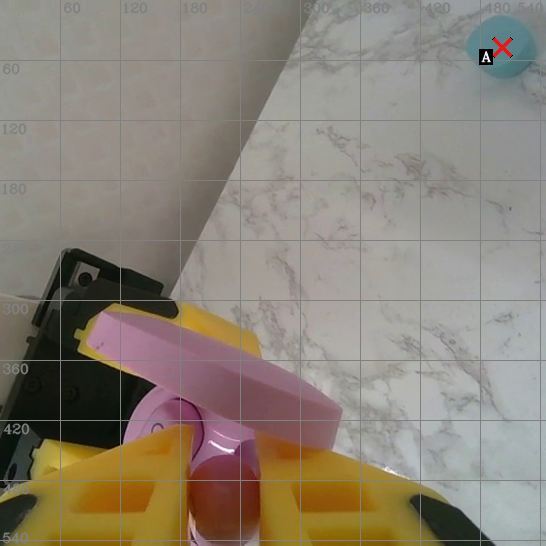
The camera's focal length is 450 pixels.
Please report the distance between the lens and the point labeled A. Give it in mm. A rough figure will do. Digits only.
385

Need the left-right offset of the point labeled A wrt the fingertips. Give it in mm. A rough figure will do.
right by 238

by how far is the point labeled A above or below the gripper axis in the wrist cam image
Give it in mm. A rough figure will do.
up by 83

